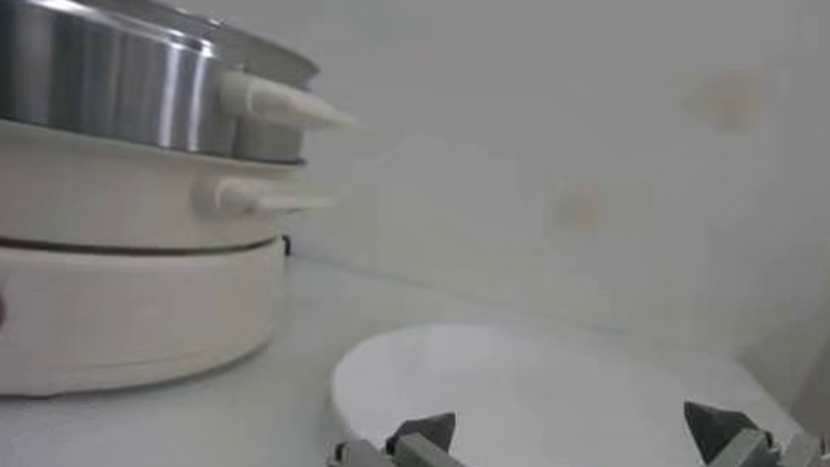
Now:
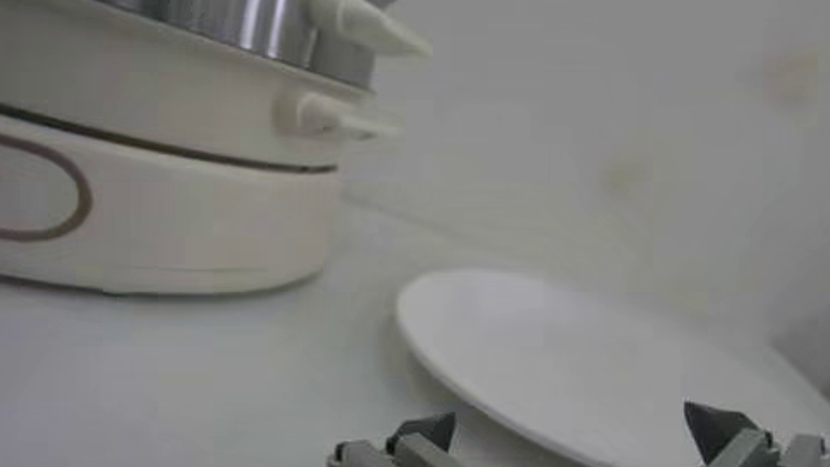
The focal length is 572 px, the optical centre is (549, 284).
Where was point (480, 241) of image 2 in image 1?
[440, 286]
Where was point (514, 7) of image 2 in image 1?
[453, 57]
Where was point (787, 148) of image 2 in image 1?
[732, 170]
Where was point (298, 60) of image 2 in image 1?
[219, 149]
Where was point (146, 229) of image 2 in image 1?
[71, 329]
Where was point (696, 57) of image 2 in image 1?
[634, 90]
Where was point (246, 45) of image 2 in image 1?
[164, 142]
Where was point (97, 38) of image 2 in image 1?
[0, 152]
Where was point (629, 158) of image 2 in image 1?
[579, 193]
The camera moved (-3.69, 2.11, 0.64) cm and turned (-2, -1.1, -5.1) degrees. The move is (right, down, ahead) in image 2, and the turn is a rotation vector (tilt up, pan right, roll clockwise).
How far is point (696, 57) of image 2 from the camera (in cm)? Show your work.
Same point in image 1: (634, 90)
Lens distortion: small
Without the rotation = (634, 90) rotated by (2, 1.1, 5.1) degrees = (664, 76)
Disparity in x = 664 - 696 = -32 px
Pixels from centre = 664 - 549 = 115 px
Depth = (focal length * move right - pixels from centre * move ahead) / disparity = (572 * (-3.69) - 115 * 0.64) / (-32) = (-2110.68 - 73.6) / (-32) = -2184.28 / (-32) = 68.3 cm
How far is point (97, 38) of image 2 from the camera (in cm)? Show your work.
Same point in image 1: (0, 152)
Lens distortion: small
Without the rotation = (0, 152) rotated by (2, 1.1, 5.1) degrees = (30, 86)
Disparity in x = 30 - 97 = -67 px
Pixels from centre = 30 - 549 = -519 px
Depth = (focal length * move right - pixels from centre * move ahead) / disparity = (572 * (-3.69) - (-519) * 0.64) / (-67) = (-2110.68 - (-332.16)) / (-67) = -1778.52 / (-67) = 26.5 cm
